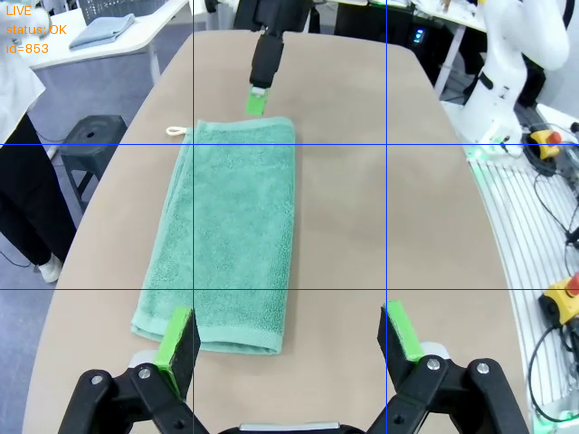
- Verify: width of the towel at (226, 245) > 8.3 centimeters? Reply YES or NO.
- YES.
